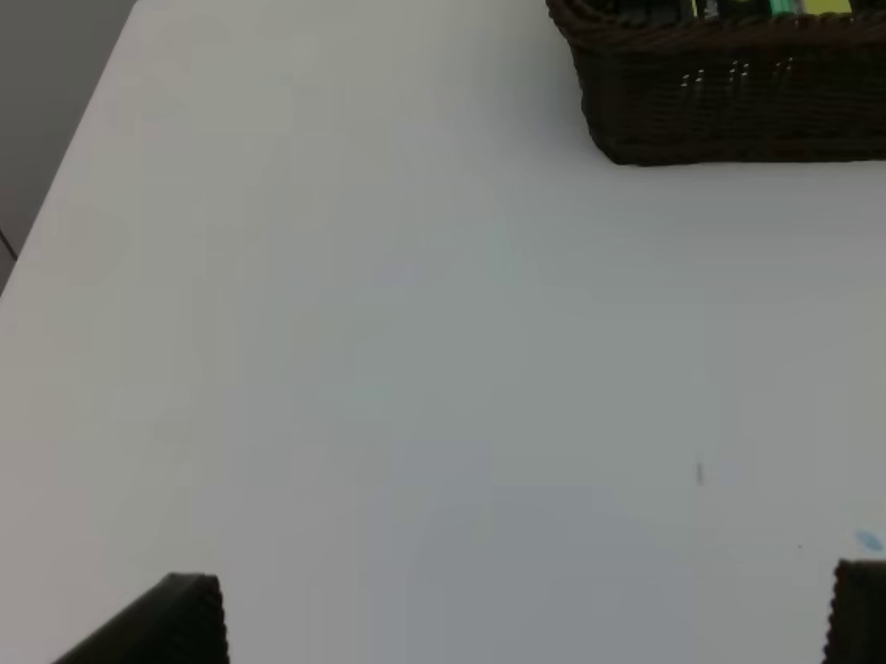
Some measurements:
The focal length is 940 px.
**How far must you still advance to be level with the dark basket located at (775, 96)?**
Roughly 38.6 cm.

**The dark basket located at (775, 96) is on the left or the right of the end effector?**
Right.

**In its own camera frame, must the tool tip rise or drop to point straight at the dark basket located at (775, 96)?**
Up.

